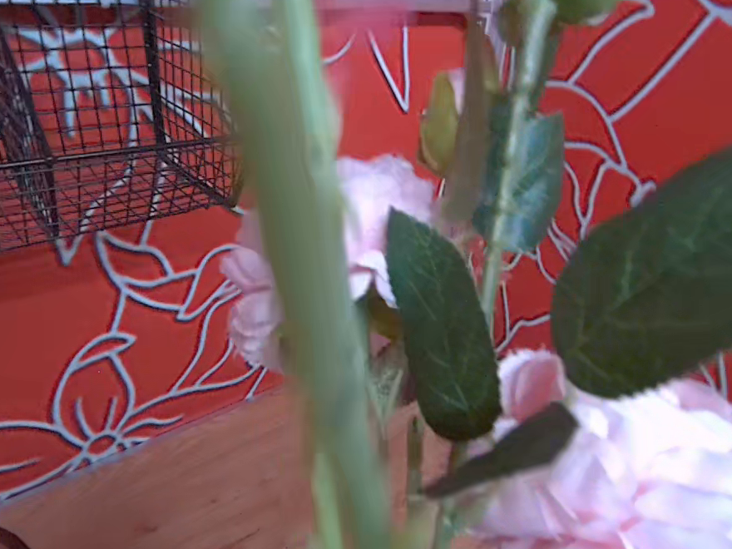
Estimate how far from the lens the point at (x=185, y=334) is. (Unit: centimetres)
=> approximately 56.8 cm
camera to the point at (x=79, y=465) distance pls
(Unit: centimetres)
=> approximately 54.5 cm
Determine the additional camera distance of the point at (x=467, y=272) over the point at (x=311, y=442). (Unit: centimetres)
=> approximately 4.8 cm
